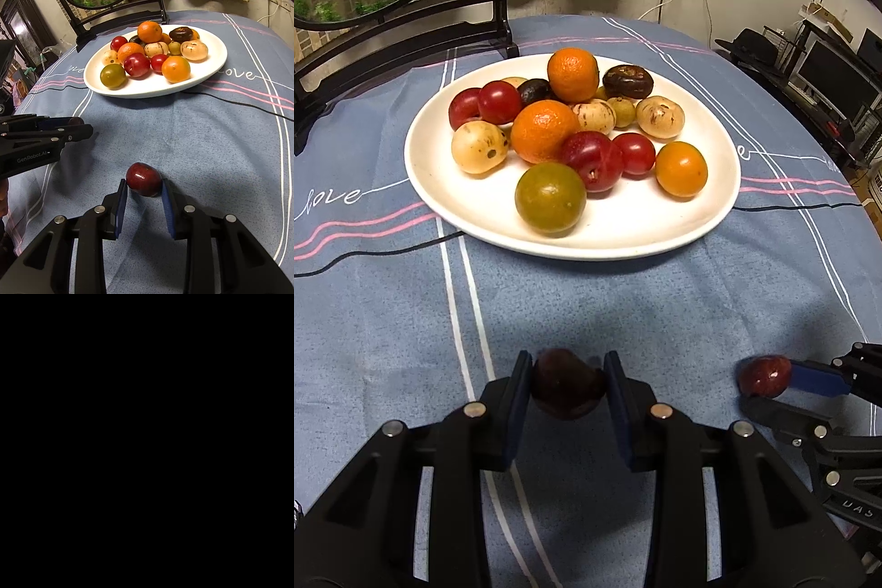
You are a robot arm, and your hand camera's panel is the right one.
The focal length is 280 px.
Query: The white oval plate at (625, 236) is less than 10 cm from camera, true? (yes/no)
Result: No.
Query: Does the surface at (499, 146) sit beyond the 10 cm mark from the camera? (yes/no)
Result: Yes.
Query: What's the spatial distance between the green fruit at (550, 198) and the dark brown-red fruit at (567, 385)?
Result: 8.6 cm.
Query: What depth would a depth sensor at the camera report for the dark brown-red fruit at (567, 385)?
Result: 10.4 cm.
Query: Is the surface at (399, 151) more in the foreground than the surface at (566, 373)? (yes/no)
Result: No.
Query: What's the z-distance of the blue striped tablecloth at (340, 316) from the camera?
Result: 12.3 cm.
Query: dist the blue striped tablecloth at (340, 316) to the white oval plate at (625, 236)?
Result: 18.8 cm.
